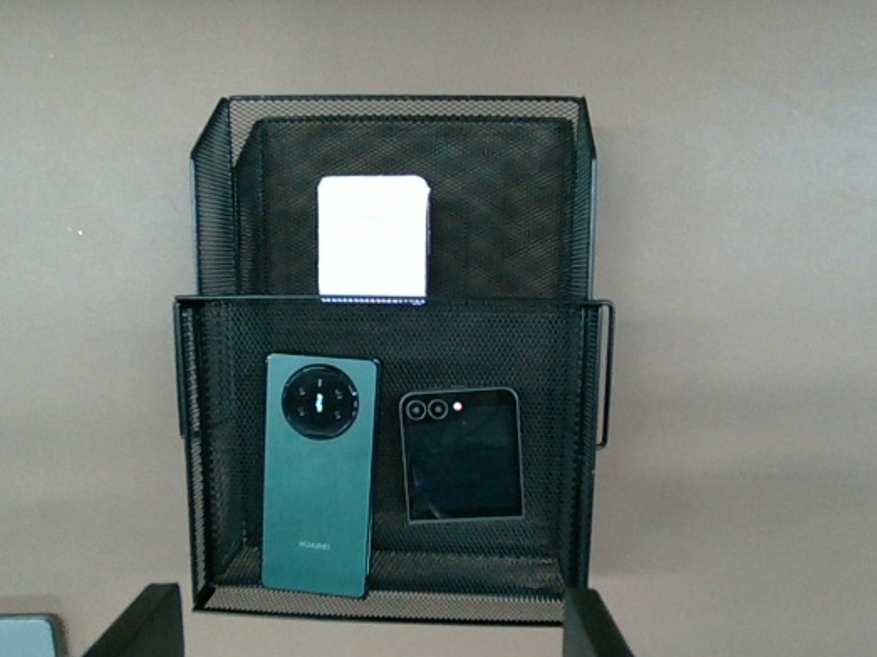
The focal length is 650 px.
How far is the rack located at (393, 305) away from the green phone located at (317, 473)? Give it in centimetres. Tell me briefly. Roughly 11.4 cm in a straight line.
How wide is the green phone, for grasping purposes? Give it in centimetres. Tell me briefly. Close to 6.8 cm.
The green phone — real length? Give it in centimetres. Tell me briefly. 15.1 cm end to end.
